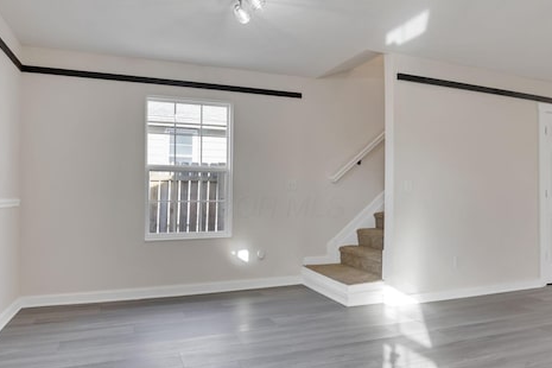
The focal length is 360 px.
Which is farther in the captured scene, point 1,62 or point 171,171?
point 171,171

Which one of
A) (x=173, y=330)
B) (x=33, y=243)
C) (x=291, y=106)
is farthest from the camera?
(x=291, y=106)

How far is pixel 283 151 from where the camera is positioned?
4.28 m

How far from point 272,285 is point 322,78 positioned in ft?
8.38

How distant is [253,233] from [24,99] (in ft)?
8.46

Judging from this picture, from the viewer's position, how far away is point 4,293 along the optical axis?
288 centimetres

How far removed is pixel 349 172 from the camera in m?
4.62

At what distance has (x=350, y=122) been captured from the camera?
466cm

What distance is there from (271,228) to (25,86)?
2.79m

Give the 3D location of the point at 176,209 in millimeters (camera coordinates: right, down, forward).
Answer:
(-1081, 281, 3875)

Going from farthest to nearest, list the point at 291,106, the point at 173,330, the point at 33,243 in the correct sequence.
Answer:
the point at 291,106 → the point at 33,243 → the point at 173,330

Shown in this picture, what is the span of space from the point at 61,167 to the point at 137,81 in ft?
3.71

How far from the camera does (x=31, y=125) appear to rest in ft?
11.0

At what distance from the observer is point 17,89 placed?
10.6ft

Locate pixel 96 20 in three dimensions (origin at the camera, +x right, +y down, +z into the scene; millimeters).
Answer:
(-1417, -1280, 2906)

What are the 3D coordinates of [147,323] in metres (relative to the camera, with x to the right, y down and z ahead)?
(-1.07, 1.17, 2.93)

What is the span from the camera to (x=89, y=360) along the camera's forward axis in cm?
226

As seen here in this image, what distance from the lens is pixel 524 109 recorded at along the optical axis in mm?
4334

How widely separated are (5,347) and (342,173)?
12.0 feet

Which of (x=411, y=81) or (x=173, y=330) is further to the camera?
(x=411, y=81)

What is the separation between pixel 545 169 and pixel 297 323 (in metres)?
3.61

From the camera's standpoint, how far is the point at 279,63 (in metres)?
3.92

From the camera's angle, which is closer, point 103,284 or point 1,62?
point 1,62
